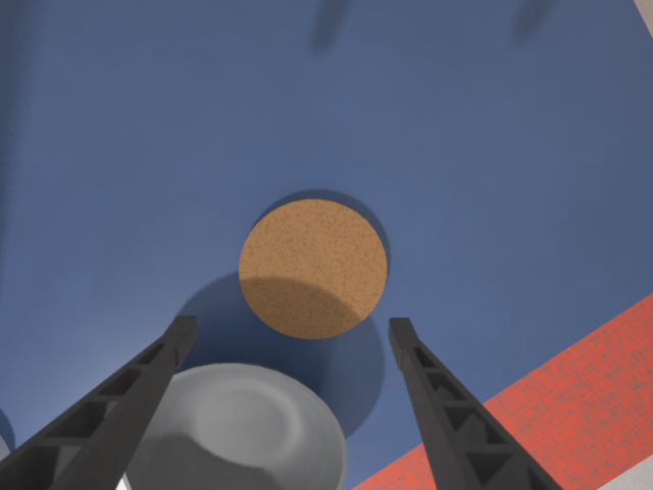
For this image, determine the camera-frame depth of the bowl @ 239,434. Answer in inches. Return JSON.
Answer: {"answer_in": 11.0}
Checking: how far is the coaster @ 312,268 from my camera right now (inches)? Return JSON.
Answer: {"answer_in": 9.9}
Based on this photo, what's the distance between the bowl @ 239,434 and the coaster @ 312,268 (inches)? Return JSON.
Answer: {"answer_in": 5.1}
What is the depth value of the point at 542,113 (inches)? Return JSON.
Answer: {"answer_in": 9.4}
